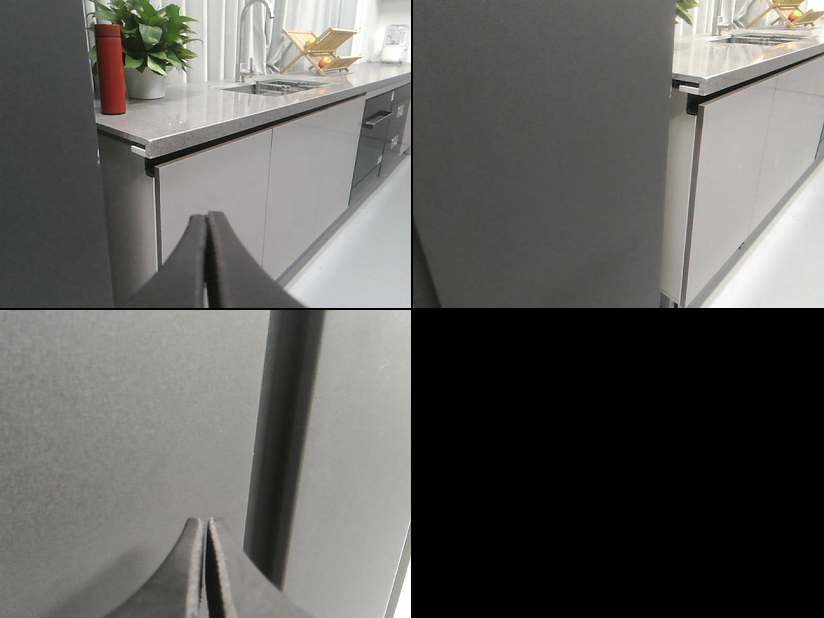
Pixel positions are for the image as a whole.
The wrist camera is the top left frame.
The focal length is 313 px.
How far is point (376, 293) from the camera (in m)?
1.45
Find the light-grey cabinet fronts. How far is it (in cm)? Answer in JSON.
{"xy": [257, 192], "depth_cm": 102.7}
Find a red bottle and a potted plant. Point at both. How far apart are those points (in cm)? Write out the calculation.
Red bottle: at (110, 68), depth ≈ 83.1 cm
Potted plant: at (147, 50), depth ≈ 100.9 cm
Gap across the image ≈ 11.9 cm
Depth gap = 100.9 - 83.1 = 17.8 cm
Straight-line distance = √(gap across the image² + depth gap²) = √(11.9² + 17.8²) = 21.4 cm
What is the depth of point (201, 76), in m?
1.63
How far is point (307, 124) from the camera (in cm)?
120.8
